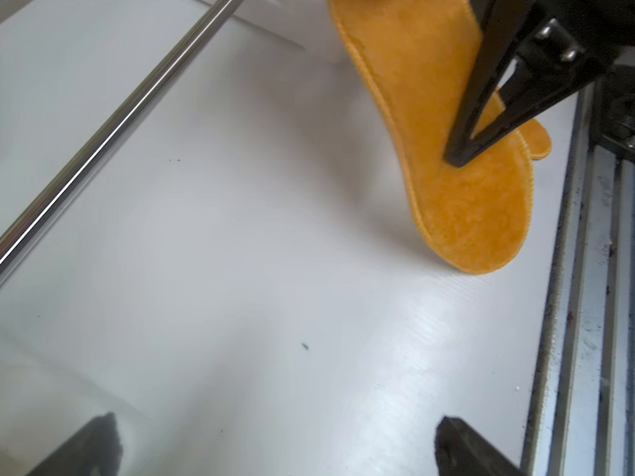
Operator: By how much should the gripper move forward to bring its tips level with the fuzzy orange-yellow insole @ (398, 5), in centimeters? Round it.
Robot: Approximately 15 centimeters.
Operator: gripper has to go left to reach the fuzzy orange-yellow insole @ (398, 5)?
Robot: no
Operator: Teleop check: in the wrist view, should I jog up or down to line up with the fuzzy orange-yellow insole @ (398, 5), and how far, in centimeters? Round it.
Robot: The fuzzy orange-yellow insole @ (398, 5) is 12 centimeters up.
